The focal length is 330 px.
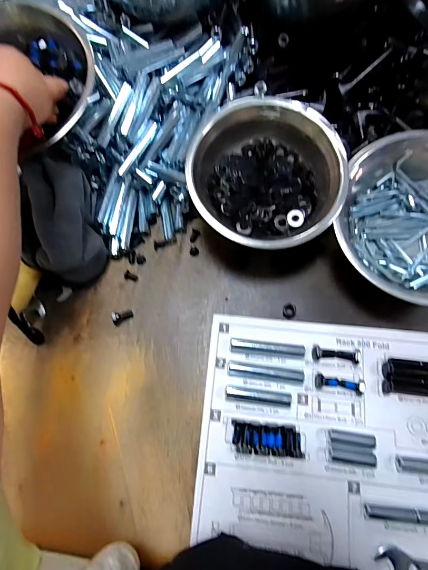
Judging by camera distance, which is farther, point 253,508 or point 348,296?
point 348,296

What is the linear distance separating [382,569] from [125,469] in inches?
11.16

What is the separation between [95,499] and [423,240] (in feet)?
1.639

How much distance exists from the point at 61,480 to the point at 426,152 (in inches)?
21.46

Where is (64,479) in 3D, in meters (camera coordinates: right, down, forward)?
(-0.168, 0.219, 0.372)

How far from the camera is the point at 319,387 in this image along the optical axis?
0.389 meters

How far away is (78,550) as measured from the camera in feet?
1.153

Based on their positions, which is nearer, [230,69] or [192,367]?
[192,367]

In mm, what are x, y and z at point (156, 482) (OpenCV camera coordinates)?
(-64, 221, 371)

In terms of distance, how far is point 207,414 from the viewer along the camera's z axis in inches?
15.14

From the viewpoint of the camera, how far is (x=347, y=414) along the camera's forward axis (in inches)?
14.94

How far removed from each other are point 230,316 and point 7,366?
11.44 inches

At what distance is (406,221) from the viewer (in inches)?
17.31

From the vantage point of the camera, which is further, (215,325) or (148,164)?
(148,164)

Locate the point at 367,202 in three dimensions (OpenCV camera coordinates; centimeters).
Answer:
(20.5, -11.0, 44.1)

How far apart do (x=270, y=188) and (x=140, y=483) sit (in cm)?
38.6

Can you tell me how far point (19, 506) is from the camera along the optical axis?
367 millimetres

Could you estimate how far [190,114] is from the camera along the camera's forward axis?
18.02 inches

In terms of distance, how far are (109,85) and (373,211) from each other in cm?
39.7

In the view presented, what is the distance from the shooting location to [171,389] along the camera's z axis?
40.1 cm

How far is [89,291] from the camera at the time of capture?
1.477ft
